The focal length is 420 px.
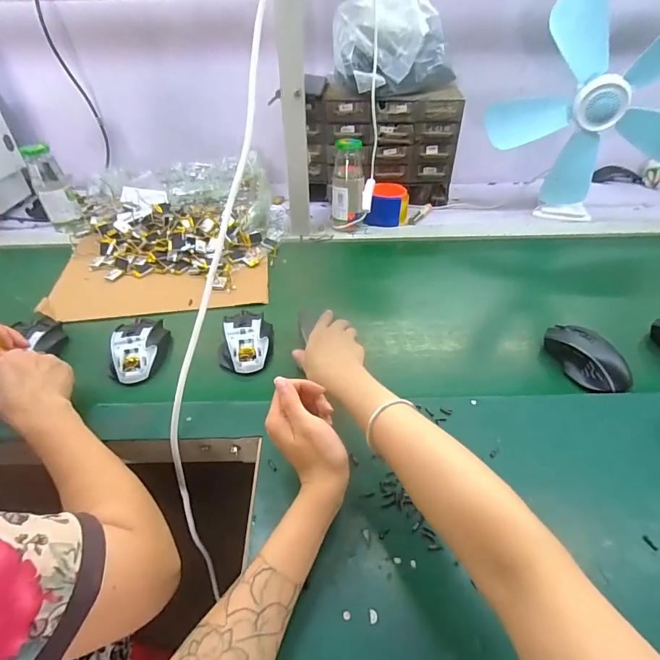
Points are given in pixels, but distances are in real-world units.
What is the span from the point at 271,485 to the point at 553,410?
0.346 m

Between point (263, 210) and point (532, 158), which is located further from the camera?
point (532, 158)

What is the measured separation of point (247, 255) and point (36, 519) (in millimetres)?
531

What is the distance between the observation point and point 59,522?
1.079ft

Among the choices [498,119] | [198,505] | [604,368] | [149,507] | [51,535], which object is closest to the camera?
[51,535]

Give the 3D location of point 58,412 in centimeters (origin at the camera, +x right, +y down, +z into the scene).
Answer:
(-28.6, 8.7, 44.0)

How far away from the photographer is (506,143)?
2.574 ft

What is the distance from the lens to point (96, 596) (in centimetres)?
31.1

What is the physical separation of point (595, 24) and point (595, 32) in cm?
1.2

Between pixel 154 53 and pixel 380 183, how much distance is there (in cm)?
55.2

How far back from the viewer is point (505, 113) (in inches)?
30.02

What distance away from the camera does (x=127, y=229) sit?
0.786 metres

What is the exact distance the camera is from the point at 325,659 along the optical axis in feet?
1.071

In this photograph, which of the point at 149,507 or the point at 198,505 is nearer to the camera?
the point at 149,507

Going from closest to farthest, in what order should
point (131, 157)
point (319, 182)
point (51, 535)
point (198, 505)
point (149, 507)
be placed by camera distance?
1. point (51, 535)
2. point (149, 507)
3. point (198, 505)
4. point (319, 182)
5. point (131, 157)

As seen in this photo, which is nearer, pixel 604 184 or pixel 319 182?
pixel 319 182

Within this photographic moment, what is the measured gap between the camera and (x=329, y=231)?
82.4 centimetres

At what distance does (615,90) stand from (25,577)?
0.983 metres

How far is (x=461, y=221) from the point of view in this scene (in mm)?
868

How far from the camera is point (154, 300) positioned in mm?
701

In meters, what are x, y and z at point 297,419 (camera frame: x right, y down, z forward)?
(-0.029, 0.080, 0.374)

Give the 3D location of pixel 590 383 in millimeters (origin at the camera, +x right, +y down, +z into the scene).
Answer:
(332, 68, 532)

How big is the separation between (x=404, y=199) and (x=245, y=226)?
324mm
